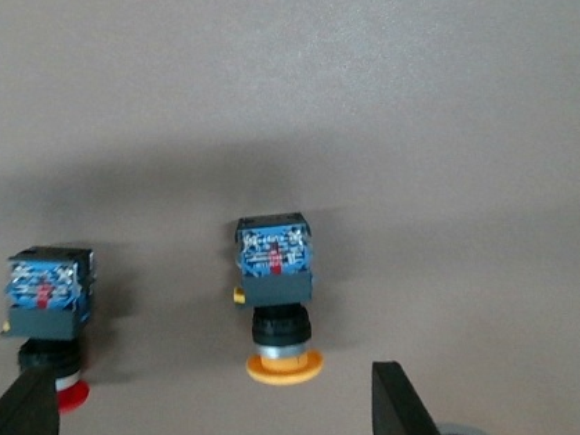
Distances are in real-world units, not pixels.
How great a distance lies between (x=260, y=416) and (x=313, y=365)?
54mm

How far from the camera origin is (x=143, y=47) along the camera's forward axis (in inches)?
10.14

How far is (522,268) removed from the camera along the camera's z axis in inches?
11.61

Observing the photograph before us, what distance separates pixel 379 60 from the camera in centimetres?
26.7

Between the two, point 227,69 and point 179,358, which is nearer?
point 227,69

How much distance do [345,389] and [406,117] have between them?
5.94 inches

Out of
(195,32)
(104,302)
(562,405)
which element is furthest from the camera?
(562,405)

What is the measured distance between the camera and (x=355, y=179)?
279 mm

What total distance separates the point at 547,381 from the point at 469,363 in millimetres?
44

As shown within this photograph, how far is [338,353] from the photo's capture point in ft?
0.981

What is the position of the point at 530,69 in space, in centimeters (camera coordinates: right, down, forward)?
(12.1, -7.4, 27.3)

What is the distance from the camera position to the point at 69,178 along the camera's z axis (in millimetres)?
269

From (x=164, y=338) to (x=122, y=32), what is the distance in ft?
0.531

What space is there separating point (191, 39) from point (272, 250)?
111 millimetres

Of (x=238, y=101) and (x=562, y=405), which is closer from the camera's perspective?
(x=238, y=101)

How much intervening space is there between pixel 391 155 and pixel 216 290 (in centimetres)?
11.5

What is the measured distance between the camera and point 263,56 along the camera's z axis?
26.3 centimetres

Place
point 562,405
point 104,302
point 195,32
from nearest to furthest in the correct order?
point 195,32, point 104,302, point 562,405

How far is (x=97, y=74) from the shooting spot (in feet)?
0.849

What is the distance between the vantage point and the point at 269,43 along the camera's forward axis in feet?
0.858

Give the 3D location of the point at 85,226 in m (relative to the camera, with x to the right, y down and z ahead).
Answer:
(-0.108, 0.005, 0.275)

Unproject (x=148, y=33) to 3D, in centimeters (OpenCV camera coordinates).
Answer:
(-7.0, -9.1, 25.6)
